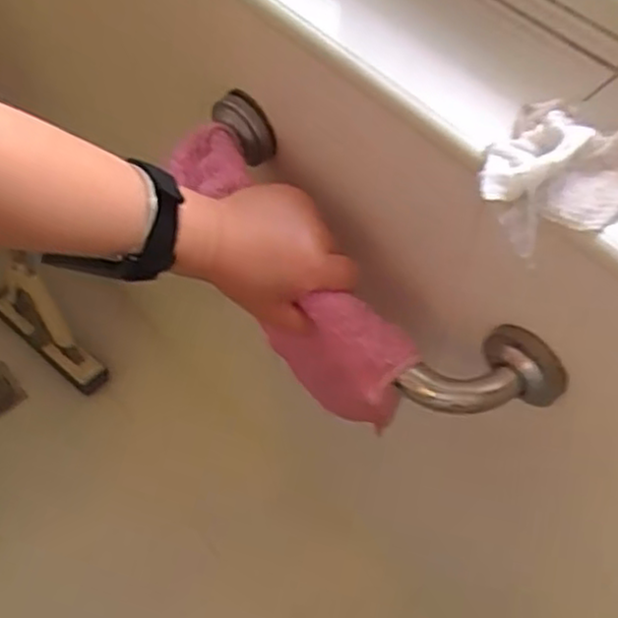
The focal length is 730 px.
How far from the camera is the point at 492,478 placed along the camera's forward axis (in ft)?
4.527

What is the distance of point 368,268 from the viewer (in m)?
0.572

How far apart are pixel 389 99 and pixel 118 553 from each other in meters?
1.209

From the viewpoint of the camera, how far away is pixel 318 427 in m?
1.487

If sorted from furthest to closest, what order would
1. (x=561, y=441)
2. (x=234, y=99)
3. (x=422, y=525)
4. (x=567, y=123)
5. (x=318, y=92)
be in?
(x=422, y=525) → (x=561, y=441) → (x=234, y=99) → (x=318, y=92) → (x=567, y=123)

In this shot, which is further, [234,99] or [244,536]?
[244,536]

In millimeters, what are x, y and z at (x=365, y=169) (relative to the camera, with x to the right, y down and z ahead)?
(39, -95, 500)

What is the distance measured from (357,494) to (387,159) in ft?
3.575

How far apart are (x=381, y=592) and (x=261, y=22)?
46.36 inches

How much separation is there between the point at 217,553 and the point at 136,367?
409 mm

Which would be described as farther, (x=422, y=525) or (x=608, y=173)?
(x=422, y=525)

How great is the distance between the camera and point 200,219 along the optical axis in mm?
470

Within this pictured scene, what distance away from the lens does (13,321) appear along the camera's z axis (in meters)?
1.459

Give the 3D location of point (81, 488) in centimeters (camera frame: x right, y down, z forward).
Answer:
(-44.7, 35.3, 143.3)

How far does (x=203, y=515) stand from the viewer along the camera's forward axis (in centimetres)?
146.0

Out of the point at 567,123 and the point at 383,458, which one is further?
the point at 383,458

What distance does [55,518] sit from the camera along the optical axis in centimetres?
140.1

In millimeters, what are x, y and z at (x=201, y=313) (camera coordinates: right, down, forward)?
(-223, 9, 1516)

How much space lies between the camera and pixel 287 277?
474 mm

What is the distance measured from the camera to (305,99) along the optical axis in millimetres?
502

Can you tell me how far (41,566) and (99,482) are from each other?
0.182 meters

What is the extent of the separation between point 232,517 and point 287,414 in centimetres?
23.1

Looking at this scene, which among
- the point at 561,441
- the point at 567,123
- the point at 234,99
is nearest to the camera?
the point at 567,123
